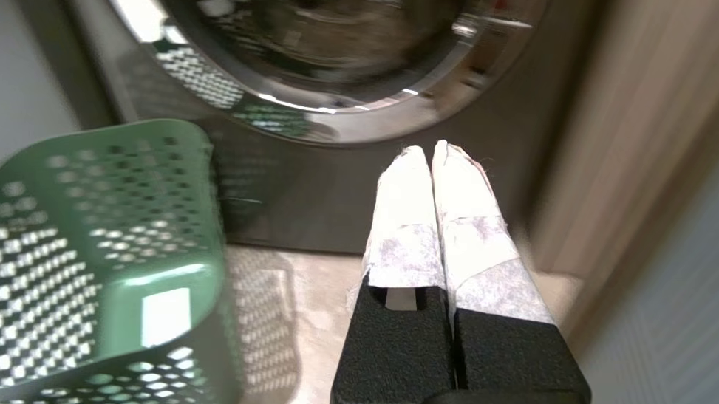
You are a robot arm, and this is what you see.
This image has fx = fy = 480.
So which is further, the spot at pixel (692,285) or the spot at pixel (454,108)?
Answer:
The spot at pixel (454,108).
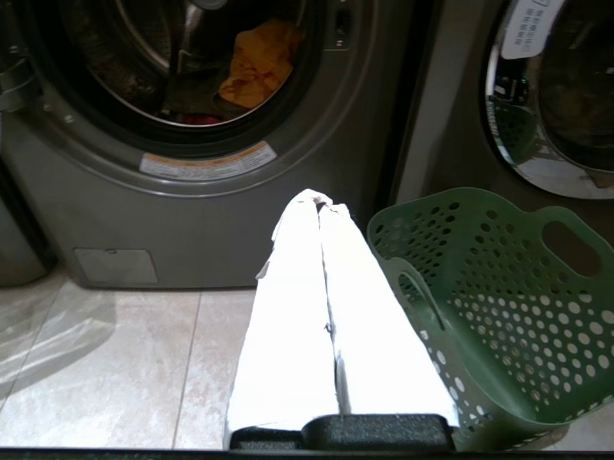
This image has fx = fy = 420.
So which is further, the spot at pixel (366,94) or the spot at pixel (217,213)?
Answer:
The spot at pixel (217,213).
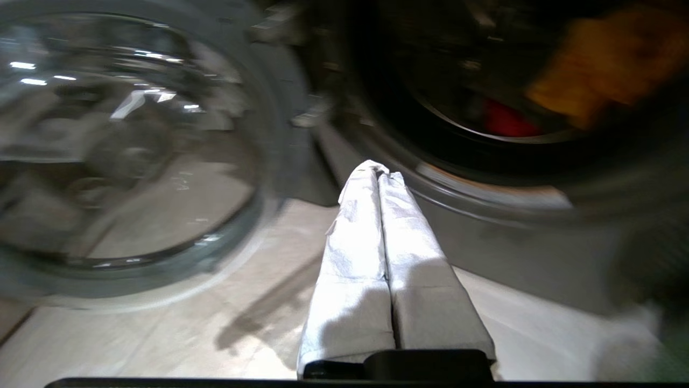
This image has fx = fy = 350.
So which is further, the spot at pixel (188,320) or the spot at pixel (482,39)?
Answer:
The spot at pixel (188,320).
